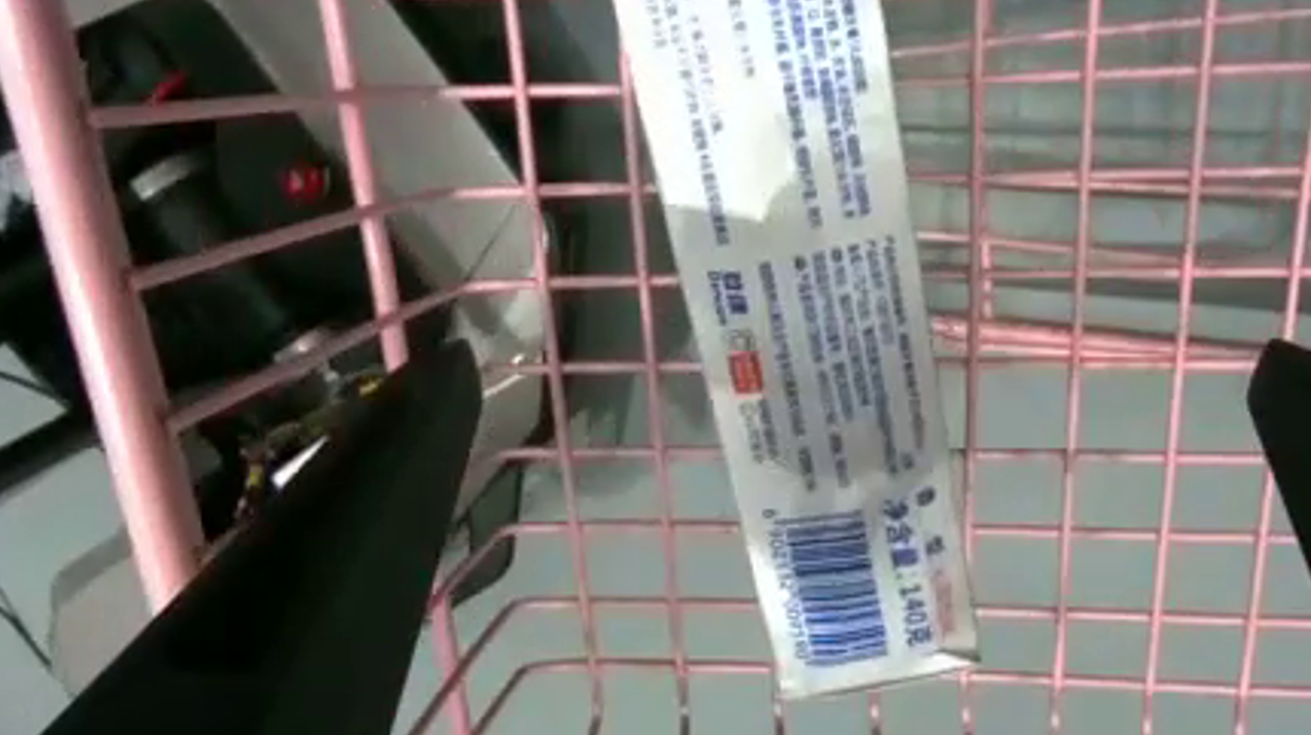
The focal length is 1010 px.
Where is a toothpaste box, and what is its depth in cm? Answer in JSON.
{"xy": [803, 260], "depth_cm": 16.5}
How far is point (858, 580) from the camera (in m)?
0.185
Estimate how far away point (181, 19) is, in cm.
61.7
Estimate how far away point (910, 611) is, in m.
0.189
